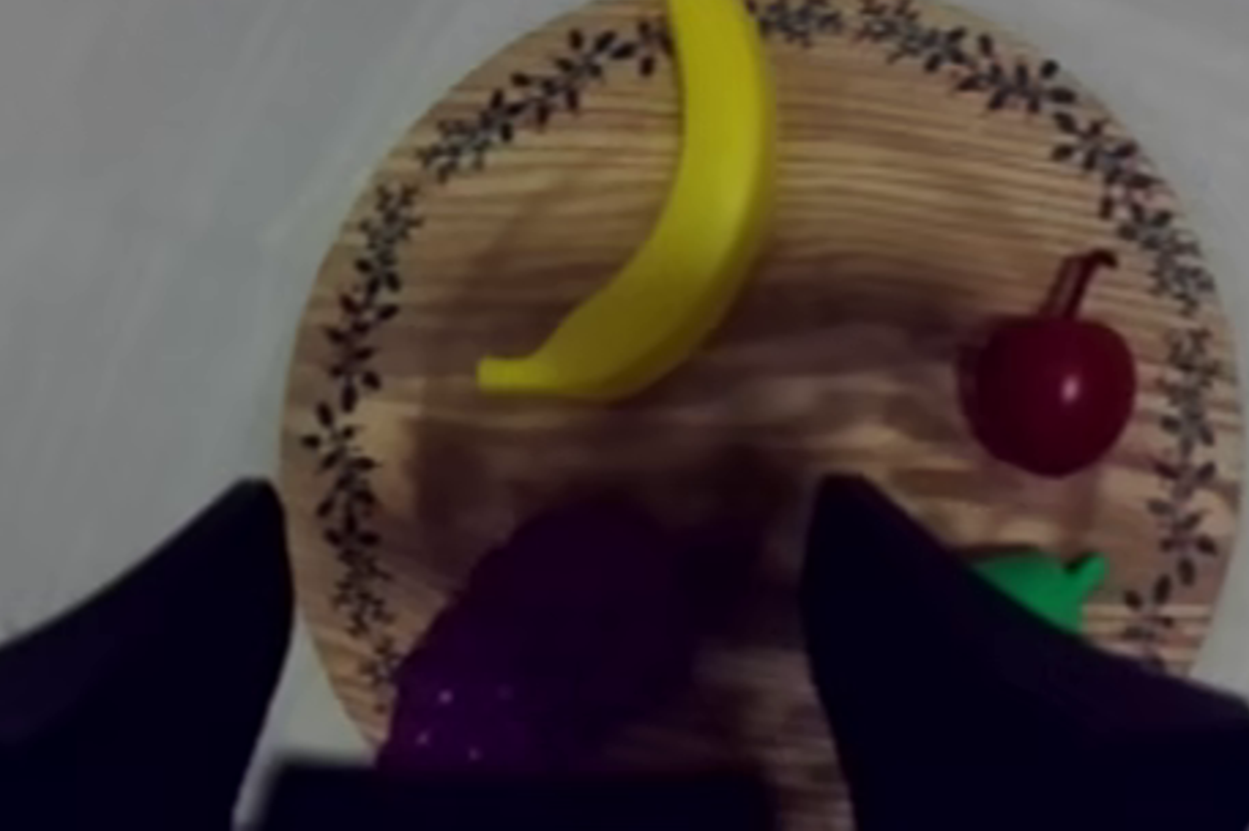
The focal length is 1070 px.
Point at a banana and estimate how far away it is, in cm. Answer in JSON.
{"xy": [629, 332], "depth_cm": 31.4}
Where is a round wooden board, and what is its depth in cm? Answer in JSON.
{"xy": [968, 173], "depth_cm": 31.9}
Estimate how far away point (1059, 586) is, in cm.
27.9
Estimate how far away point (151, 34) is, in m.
0.407
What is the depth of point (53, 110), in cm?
41.2
